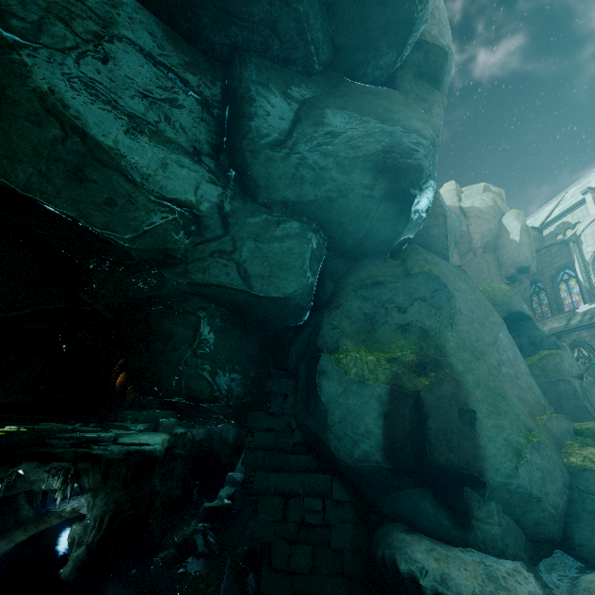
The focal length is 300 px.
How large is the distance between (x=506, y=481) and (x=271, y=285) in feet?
15.8

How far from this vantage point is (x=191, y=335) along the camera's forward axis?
244 inches

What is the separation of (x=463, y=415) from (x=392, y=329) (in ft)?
7.48

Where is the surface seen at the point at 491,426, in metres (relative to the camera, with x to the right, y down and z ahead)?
(2.92, 1.95, 4.51)

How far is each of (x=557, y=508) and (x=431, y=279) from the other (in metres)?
4.30

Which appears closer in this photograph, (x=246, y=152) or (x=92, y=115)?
(x=92, y=115)

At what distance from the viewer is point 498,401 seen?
4856 millimetres

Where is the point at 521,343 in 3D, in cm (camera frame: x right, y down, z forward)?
(608, 125, 817)

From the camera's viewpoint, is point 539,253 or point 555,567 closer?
point 555,567

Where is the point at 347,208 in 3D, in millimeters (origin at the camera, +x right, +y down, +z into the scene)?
(1044, -1845, 6262)

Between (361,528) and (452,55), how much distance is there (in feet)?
39.9

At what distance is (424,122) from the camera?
20.8 ft

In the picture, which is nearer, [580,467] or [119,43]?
[580,467]

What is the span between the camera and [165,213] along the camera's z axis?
521 cm

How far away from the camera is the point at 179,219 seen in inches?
213

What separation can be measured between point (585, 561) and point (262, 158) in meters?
8.20

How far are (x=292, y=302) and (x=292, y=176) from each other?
2.57 meters

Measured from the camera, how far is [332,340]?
20.0 ft

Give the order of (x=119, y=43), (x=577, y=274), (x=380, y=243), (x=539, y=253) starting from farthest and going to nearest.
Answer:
(x=539, y=253) → (x=577, y=274) → (x=380, y=243) → (x=119, y=43)

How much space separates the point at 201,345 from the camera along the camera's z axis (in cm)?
625

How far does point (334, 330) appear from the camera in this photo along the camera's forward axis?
6.23 meters

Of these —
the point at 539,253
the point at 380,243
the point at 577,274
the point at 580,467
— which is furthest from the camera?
the point at 539,253

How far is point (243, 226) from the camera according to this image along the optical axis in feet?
20.0
